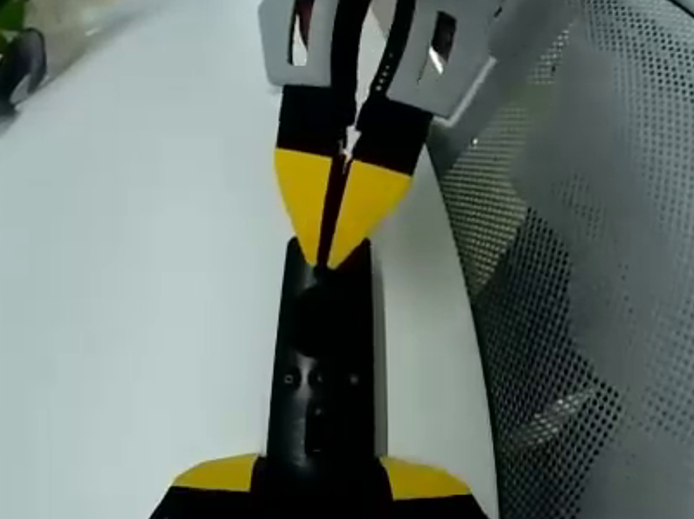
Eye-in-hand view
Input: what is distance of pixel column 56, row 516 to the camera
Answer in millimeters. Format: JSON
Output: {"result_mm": 90}
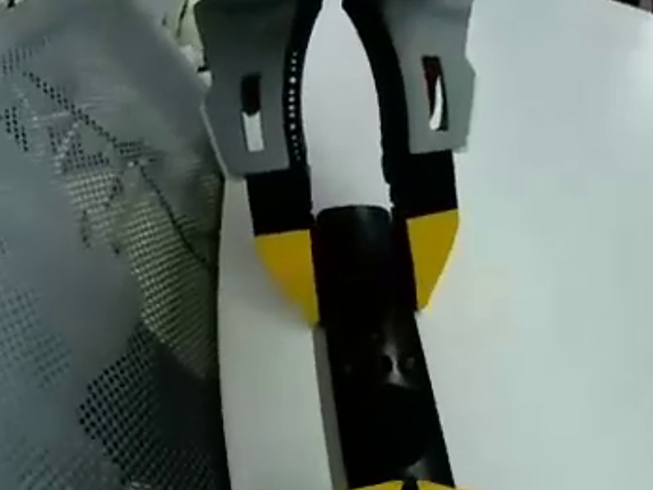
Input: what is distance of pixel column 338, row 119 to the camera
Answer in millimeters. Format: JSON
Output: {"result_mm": 267}
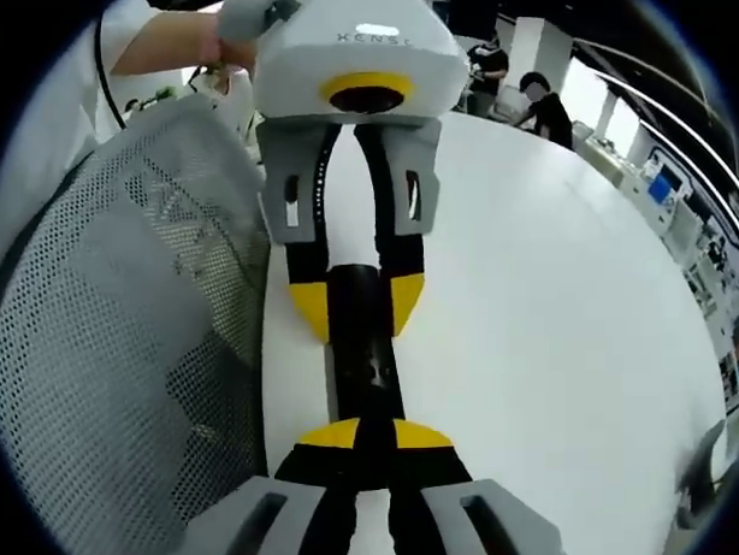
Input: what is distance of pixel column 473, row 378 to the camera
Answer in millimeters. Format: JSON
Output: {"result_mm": 151}
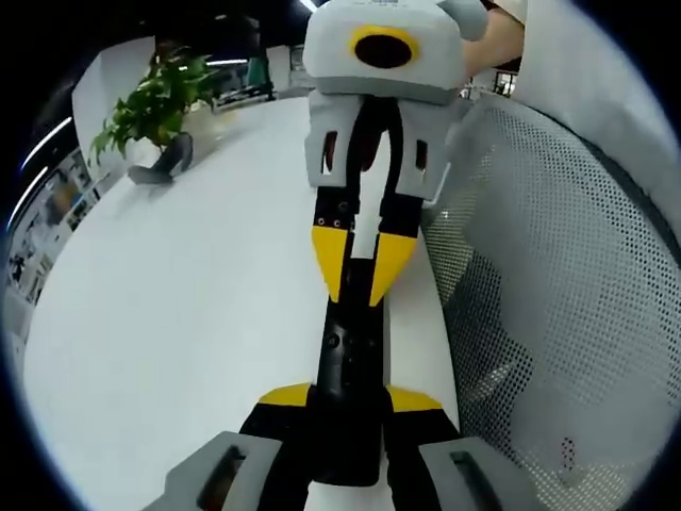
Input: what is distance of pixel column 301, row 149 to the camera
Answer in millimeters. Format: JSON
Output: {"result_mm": 357}
